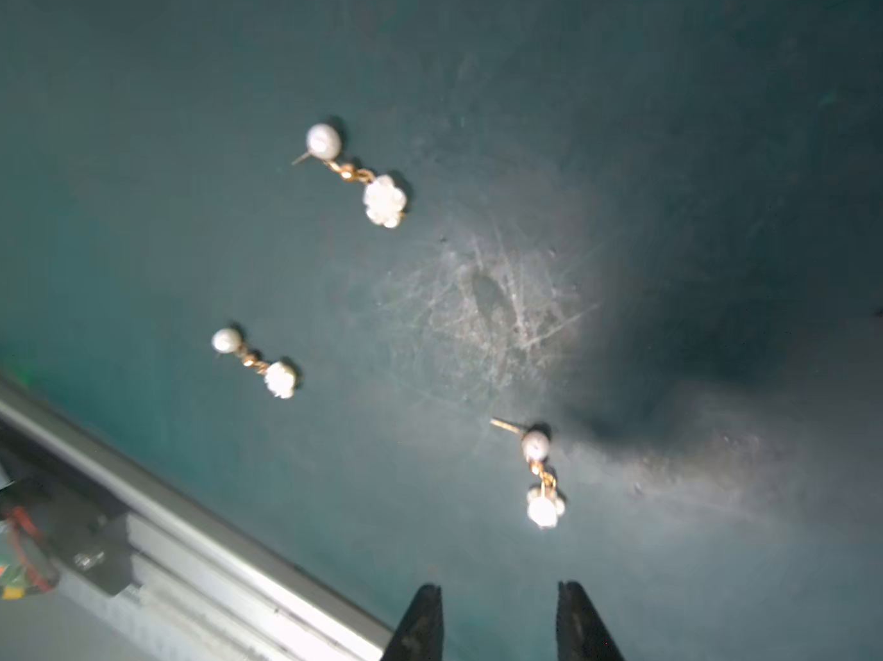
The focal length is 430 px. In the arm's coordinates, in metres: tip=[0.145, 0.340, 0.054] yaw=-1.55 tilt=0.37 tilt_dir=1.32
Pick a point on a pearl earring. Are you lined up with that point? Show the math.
Pearl earring: at (545, 501)
Where the gripper would land: (538, 494)
Offset right in the picture ≈ 0.002 m
Offset up in the picture ≈ -0.002 m
Picture right, in the arm's axes = (cos(yaw), sin(yaw)) = (cos(-1.55), sin(-1.55)) = (0.021, -1.000)
Picture up, in the arm's axes = (-sin(yaw), cos(yaw)) = (1.000, 0.021)
Move = offset right × picture right + offset up × picture up = 0.002 × (0.021, -1.000) + (-0.002) × (1.000, 0.021) = (-0.002, -0.002) m
Goal = tip + move = (0.145, 0.340) + (-0.002, -0.002) = (0.143, 0.338) m
Length of the move = √((-0.002)² + (-0.002)²) = 0.003 m
Lined up (within 0.02 m)? 0.003 < 0.02, so yes
